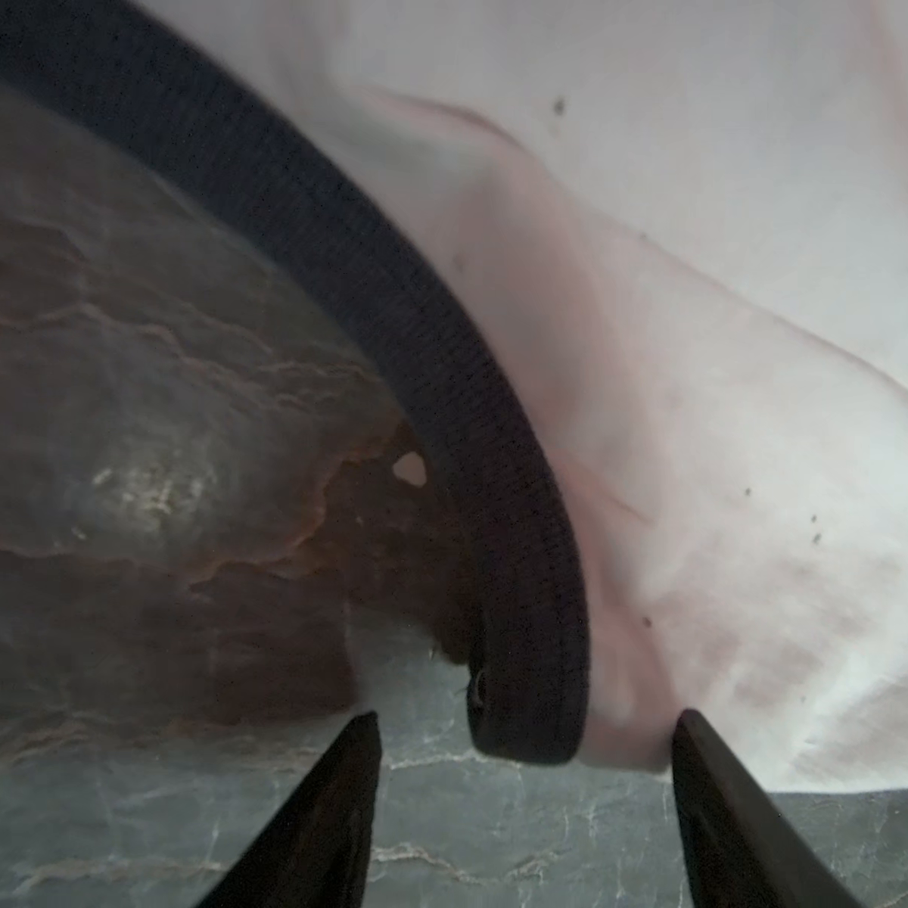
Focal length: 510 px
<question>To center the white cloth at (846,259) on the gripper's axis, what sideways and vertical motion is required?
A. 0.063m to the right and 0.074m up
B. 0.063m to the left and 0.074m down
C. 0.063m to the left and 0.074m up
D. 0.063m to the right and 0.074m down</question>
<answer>A.</answer>
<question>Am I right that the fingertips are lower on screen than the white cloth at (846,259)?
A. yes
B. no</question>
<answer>A.</answer>
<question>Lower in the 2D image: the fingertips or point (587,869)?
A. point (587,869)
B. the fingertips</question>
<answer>A.</answer>
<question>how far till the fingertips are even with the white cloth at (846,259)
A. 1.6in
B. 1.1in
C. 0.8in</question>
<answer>A.</answer>
